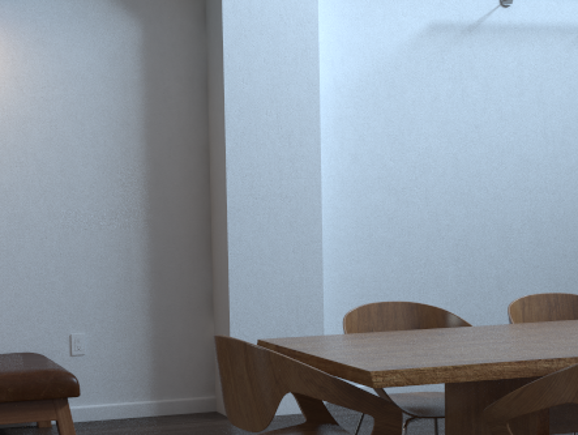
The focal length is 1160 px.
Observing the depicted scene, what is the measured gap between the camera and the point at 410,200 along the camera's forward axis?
24.9ft

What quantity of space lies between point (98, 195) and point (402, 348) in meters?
3.17

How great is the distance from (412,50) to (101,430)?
312 centimetres

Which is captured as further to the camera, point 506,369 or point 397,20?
point 397,20

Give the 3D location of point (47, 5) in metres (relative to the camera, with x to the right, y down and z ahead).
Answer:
(-1.40, -1.23, 6.70)

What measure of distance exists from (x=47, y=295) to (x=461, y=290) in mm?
2732

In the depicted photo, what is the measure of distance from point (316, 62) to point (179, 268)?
1.47m

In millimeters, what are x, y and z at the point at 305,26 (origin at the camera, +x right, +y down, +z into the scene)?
(91, -1121, 6988)

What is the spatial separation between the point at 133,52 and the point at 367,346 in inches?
131

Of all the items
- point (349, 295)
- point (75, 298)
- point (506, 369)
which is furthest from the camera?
point (349, 295)

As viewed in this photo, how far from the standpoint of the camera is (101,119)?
682 cm

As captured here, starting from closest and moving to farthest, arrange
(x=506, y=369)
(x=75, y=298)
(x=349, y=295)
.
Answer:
1. (x=506, y=369)
2. (x=75, y=298)
3. (x=349, y=295)

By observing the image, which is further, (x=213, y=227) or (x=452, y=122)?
(x=452, y=122)

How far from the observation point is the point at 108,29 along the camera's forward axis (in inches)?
269

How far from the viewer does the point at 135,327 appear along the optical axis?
22.6ft

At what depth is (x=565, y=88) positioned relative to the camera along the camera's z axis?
8013 mm

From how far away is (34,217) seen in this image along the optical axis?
6.67m

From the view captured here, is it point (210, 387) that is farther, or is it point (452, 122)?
point (452, 122)

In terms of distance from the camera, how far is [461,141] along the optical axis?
25.3ft

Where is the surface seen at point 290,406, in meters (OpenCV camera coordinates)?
(0.01, 1.14, 6.95)

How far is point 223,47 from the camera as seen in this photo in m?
6.79

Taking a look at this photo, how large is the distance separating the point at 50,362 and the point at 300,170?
6.26ft

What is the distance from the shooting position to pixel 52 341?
6706mm
